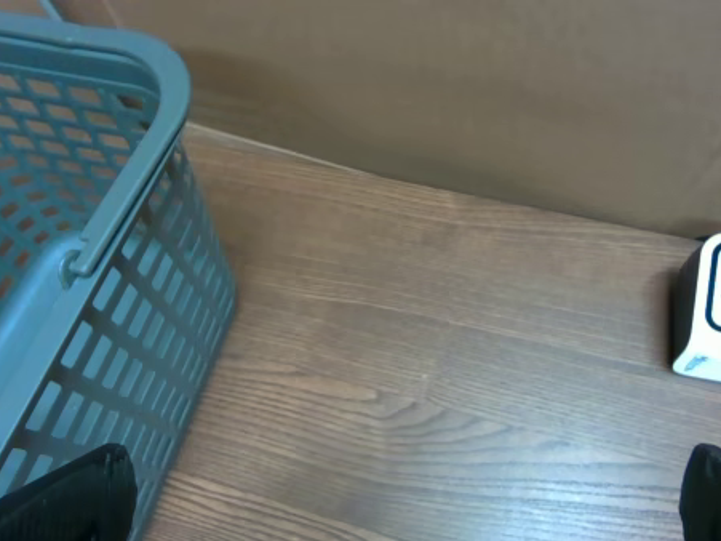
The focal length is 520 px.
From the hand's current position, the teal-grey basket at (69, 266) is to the left.
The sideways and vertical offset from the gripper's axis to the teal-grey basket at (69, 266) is 6.7 inches to the left and 1.3 inches down.
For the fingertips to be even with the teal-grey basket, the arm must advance 6.8 inches.
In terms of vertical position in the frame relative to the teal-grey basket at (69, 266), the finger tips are further down.
